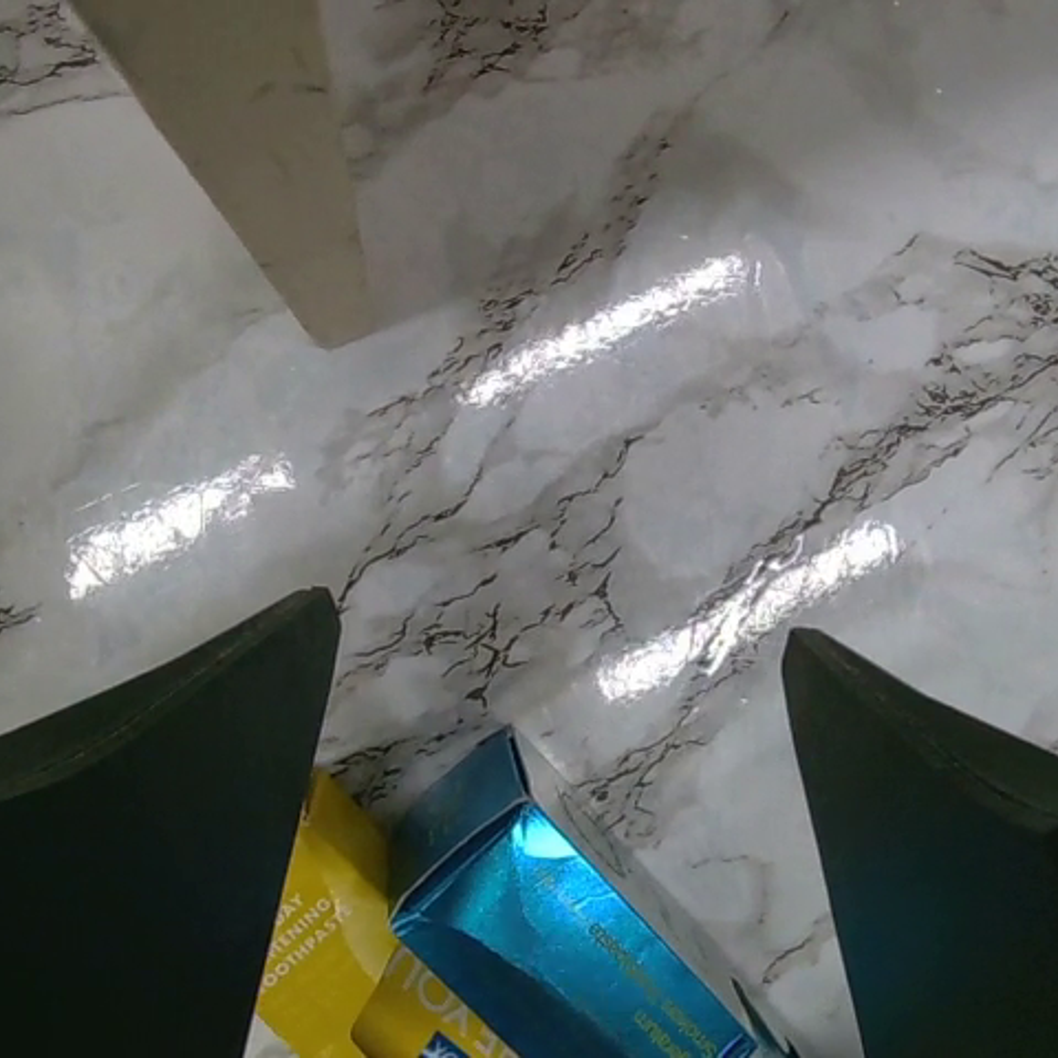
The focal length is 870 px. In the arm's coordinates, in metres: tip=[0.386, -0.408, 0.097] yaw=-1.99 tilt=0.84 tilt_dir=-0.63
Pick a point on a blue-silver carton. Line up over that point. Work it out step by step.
Blue-silver carton: at (530, 913)
Where the gripper would land: (497, 597)
Error right in the image: about 0.000 m
Error up in the image: about -0.061 m
Image right, in the arm's axes = (cos(yaw), sin(yaw)) = (cos(-1.99), sin(-1.99)) = (-0.407, -0.913)
Image up, in the arm's axes = (-sin(yaw), cos(yaw)) = (0.913, -0.407)
Move = error right * image right + error up * image up = 0.000 * (-0.407, -0.913) + (-0.061) * (0.913, -0.407) = (-0.056, 0.025) m
Goal = tip + move = (0.386, -0.408) + (-0.056, 0.025) = (0.330, -0.383) m
Distance to move = sqrt((-0.056)^2 + 0.025^2) = 0.061 m
Already lined up (within 0.02 m)? 0.061 >= 0.02, so no
